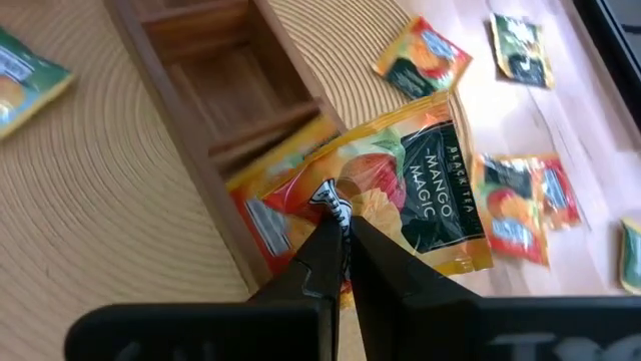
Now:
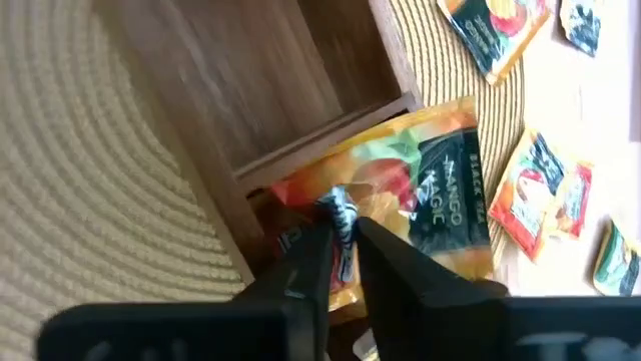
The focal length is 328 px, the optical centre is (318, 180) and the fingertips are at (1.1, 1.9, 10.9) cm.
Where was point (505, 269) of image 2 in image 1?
[503, 272]
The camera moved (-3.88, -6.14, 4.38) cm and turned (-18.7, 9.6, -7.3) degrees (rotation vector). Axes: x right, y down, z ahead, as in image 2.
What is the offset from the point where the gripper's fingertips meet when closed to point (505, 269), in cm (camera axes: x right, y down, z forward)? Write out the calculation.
Same point in image 1: (503, 272)
Lens distortion: small
Without the rotation = (503, 272) rotated by (18.7, -9.6, 7.3) degrees = (425, 177)
Disparity in y = 177 − 269 = -92 px
Pixels from centre = 177 − 180 = -3 px
Depth = (focal length × move down − pixels from centre × move ahead) / disparity = (328 × (-6.14) − (-3) × 4.38) / (-92) = (-2013.92 − (-13.14)) / (-92) = -2000.78 / (-92) = 21.7 cm
Right of the camera ≈ 12.5 cm
Down from the camera ≈ 6.0 cm
Offset = (right, down, depth) − fingertips = (12.5, 6.0, 21.7) − (1.1, 1.9, 10.9) = (11.4, 4.1, 10.8) cm
Is that point where the fingertips would close? no
